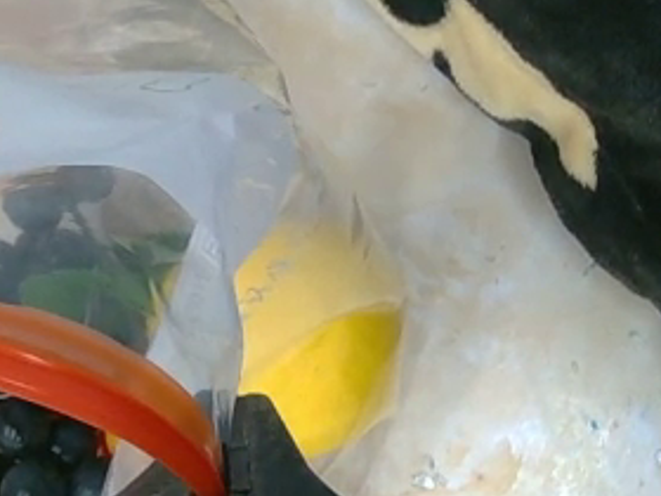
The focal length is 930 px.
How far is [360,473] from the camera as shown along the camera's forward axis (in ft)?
1.107

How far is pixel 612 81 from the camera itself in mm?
247

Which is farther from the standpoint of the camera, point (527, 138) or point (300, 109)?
point (300, 109)

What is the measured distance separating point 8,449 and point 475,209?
0.217m

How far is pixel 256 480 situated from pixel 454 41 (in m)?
0.226

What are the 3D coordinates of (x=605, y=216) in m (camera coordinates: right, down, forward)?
(0.083, -0.009, 0.289)

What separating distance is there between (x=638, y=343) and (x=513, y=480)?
0.066 metres

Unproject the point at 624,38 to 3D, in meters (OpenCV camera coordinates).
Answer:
(0.072, -0.051, 0.234)

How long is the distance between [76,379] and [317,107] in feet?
0.909

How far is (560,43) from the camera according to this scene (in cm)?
25.2

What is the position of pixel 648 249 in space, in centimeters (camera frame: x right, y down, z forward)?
(9.3, 0.1, 28.1)

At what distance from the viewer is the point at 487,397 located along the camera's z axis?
0.338 meters

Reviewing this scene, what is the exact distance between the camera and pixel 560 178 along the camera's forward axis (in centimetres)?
30.0

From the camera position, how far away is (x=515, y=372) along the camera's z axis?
0.338m

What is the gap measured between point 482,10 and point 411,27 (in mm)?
41

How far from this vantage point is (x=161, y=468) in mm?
104

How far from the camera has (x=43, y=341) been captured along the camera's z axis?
7.2 cm

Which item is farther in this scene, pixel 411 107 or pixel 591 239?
pixel 411 107

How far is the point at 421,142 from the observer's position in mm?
341

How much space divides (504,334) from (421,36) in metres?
0.109
